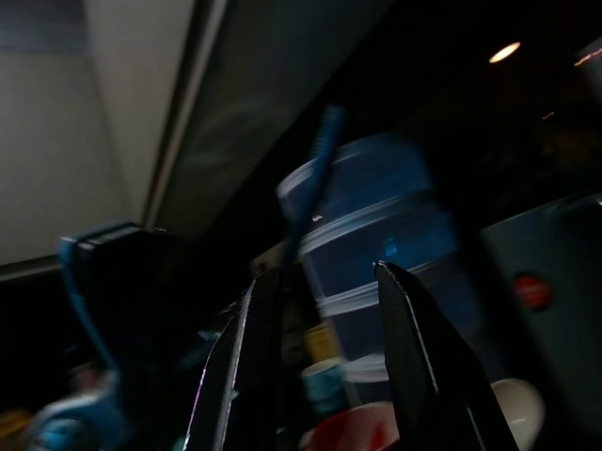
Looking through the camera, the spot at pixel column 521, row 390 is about 17 in away.
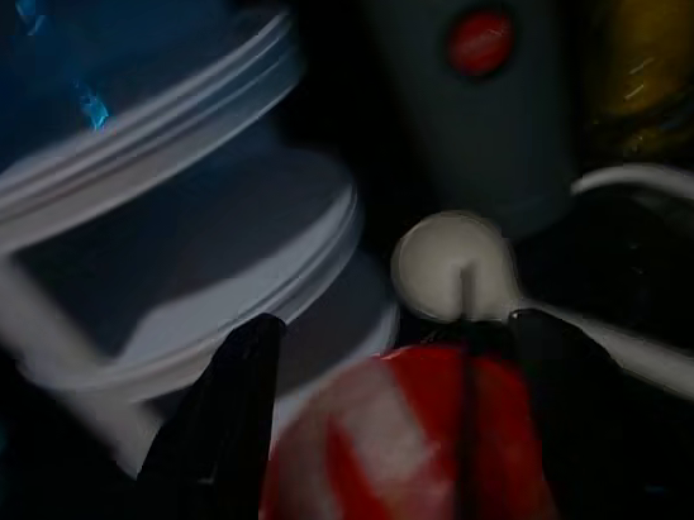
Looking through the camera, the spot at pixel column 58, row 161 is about 7 in away.
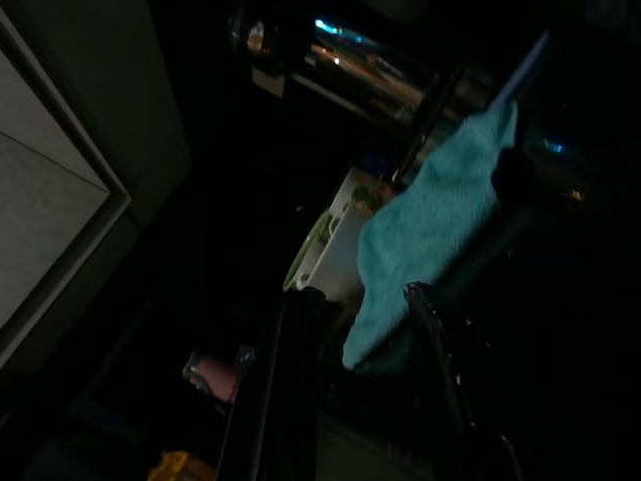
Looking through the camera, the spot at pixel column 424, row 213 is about 12 in away.
